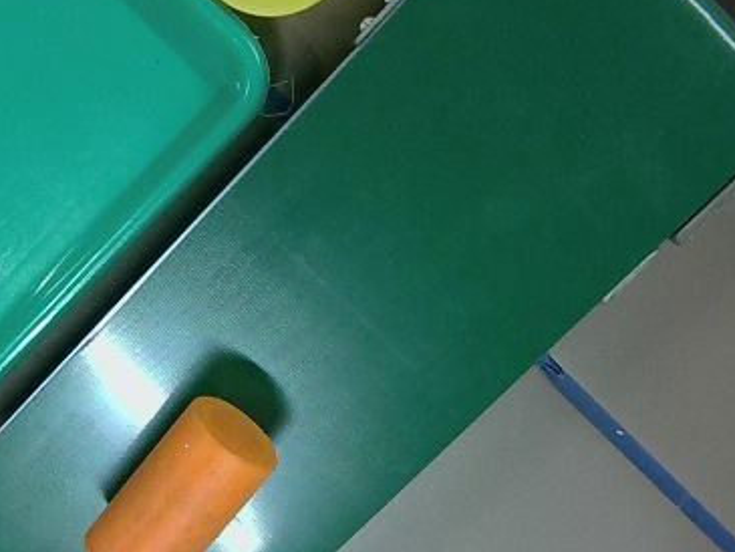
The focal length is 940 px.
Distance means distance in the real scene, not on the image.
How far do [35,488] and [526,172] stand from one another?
259 millimetres

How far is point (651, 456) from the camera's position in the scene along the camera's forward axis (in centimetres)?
49.9

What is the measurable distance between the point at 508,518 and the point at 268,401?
16.8cm

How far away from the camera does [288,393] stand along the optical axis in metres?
0.410

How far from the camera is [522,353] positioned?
16.01 inches

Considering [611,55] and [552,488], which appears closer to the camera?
[611,55]

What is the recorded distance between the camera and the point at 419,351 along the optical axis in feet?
1.332

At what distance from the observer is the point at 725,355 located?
48.8cm

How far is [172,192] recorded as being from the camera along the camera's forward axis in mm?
430

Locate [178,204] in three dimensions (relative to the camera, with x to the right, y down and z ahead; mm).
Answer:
(-91, -34, 447)

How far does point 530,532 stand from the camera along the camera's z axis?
0.507 meters

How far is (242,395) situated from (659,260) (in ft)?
0.717

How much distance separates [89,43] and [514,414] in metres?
0.281

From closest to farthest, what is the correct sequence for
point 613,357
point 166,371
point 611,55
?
point 611,55, point 166,371, point 613,357

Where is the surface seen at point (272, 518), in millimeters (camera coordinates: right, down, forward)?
(-43, 110, 423)

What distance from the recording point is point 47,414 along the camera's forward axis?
411 millimetres

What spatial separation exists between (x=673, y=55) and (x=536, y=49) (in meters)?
0.055

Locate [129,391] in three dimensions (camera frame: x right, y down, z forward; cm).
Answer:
(-10.5, 5.1, 40.9)

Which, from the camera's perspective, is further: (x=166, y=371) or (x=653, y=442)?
(x=653, y=442)

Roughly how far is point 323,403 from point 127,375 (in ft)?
0.284

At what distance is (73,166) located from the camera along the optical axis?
450 millimetres

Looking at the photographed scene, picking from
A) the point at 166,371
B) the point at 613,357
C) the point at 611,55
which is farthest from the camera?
the point at 613,357
